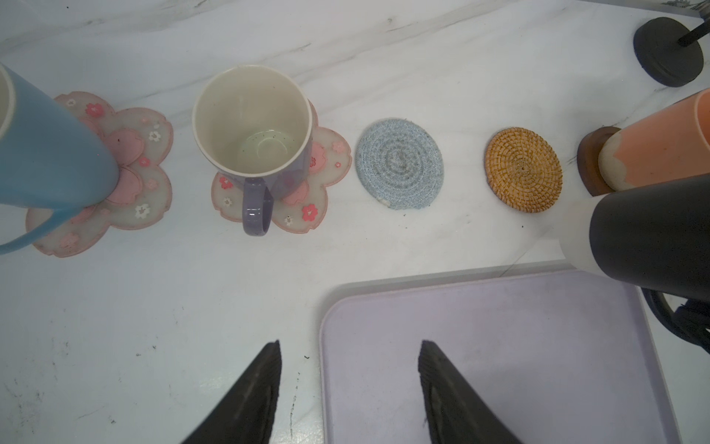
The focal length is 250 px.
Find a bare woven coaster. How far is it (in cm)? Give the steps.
Position in the image: (523, 169)
Endpoints: (523, 128), (523, 211)
Apparent size = 211 - 128 = 83 px
True size: about 10.8 cm
Distance from the camera = focal length * true size / apparent size = 250 * 10.8 / 83 = 32.5 cm
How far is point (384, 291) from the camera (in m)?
0.265
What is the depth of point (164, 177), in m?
0.253
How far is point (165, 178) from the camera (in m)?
0.253
